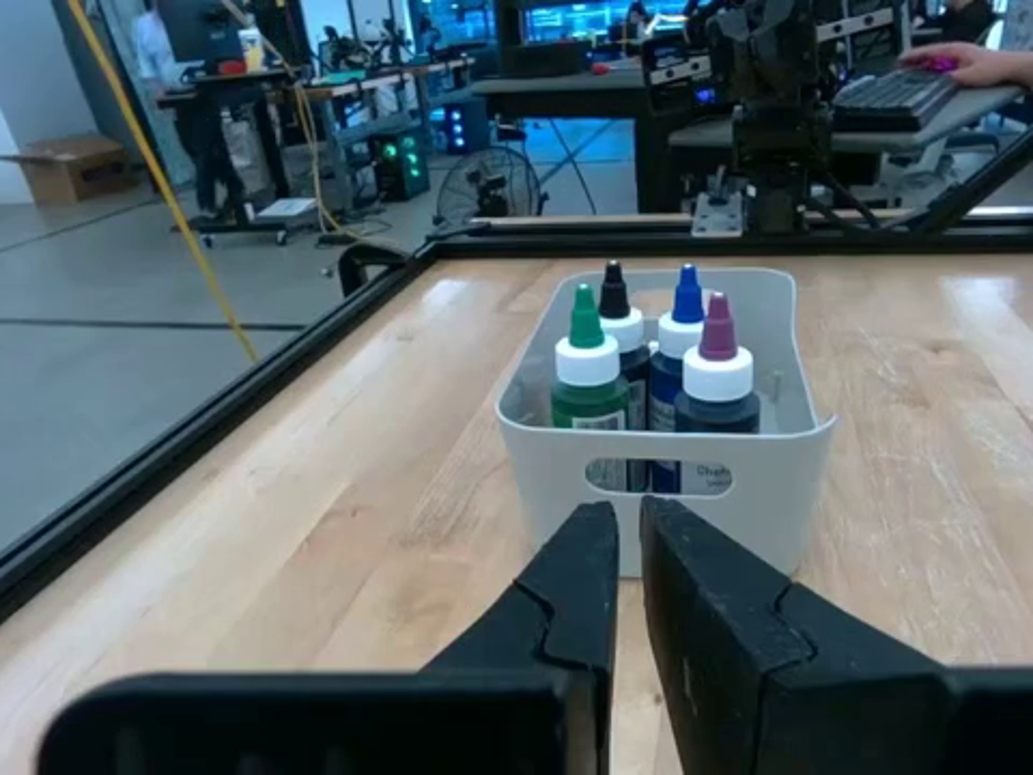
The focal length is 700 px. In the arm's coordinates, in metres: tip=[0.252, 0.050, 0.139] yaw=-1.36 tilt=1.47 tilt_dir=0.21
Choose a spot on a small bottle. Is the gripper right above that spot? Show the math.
Small bottle: at (620, 315)
Spot straight below the gripper: below the image
Error right in the image ≈ 0.016 m
Error up in the image ≈ 0.218 m
Image right, in the arm's axes = (cos(yaw), sin(yaw)) = (cos(-1.36), sin(-1.36)) = (0.209, -0.978)
Image up, in the arm's axes = (-sin(yaw), cos(yaw)) = (0.978, 0.209)
Move = error right * image right + error up * image up = 0.016 * (0.209, -0.978) + 0.218 * (0.978, 0.209) = (0.217, 0.030) m
Goal = tip + move = (0.252, 0.050) + (0.217, 0.030) = (0.469, 0.080) m
Length of the move = sqrt(0.217^2 + 0.030^2) = 0.219 m
Lined up (within 0.02 m)? 0.219 >= 0.02, so no
